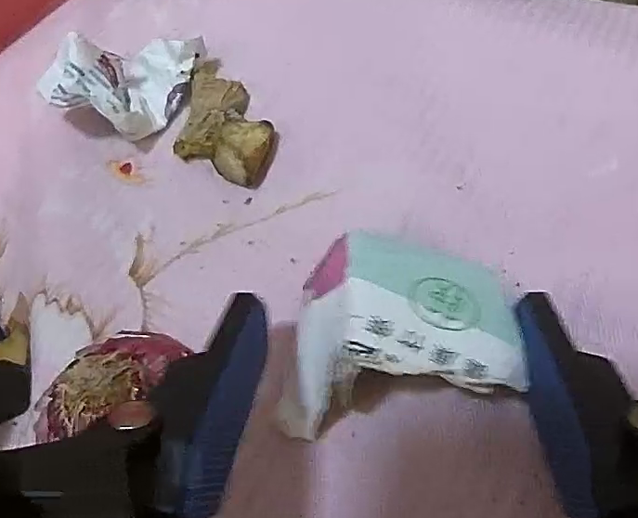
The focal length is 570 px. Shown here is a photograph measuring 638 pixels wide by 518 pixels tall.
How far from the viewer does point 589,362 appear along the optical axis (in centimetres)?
8.9

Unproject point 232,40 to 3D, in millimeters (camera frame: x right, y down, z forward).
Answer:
(-34, -80, 201)

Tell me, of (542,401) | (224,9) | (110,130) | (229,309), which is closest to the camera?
(542,401)

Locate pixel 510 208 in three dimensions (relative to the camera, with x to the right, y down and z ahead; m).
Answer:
(0.046, -0.011, 0.132)

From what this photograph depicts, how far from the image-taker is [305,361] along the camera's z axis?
124 millimetres

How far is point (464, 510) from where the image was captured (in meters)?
0.10

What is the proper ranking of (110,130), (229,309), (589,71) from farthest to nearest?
(110,130) → (589,71) → (229,309)

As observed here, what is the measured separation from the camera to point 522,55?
0.513ft

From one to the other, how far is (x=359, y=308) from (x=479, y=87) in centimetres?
8.5

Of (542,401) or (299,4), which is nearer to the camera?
(542,401)

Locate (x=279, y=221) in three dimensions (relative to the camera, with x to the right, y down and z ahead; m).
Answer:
(-0.011, -0.010, 0.157)

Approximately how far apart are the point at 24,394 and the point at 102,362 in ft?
0.12

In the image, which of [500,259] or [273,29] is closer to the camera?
[500,259]

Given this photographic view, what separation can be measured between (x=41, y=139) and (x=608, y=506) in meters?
0.21

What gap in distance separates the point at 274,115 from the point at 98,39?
0.10 meters

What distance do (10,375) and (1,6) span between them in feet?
0.75

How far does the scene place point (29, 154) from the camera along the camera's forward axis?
194 mm

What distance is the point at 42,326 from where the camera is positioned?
0.499ft

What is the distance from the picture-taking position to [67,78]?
0.571 feet

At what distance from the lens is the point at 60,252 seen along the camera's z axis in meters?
0.17

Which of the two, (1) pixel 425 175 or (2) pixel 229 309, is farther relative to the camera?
(1) pixel 425 175

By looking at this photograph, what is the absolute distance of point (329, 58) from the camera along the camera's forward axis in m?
0.18

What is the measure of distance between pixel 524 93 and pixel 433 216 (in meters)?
0.05
